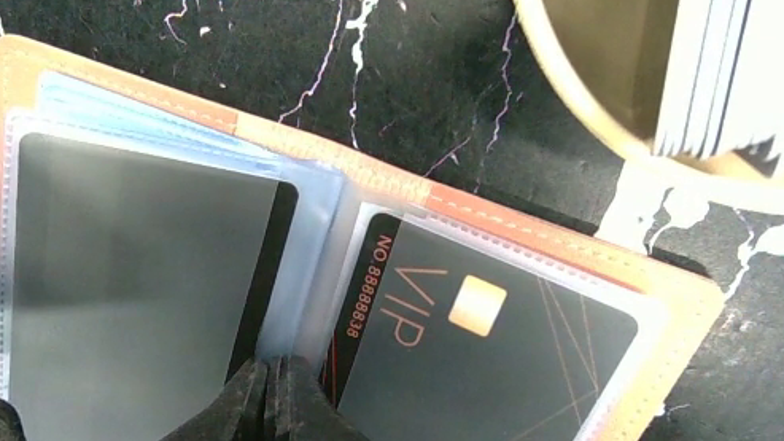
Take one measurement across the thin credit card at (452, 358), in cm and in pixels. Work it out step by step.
Physical size ≈ 5.5 cm
Edges: (340, 314), (590, 412)
Apparent size = √((590 - 340)² + (412 - 314)²) = 269 px
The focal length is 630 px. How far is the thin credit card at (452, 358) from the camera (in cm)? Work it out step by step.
Depth = focal length × physical size / apparent size = 630 × 5.5 / 269 = 12.9 cm
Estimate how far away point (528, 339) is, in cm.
12.4
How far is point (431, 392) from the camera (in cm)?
13.4
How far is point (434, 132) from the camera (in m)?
0.12
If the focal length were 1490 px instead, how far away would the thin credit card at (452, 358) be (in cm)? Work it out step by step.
Depth = focal length × physical size / apparent size = 1490 × 5.5 / 269 = 30.5 cm
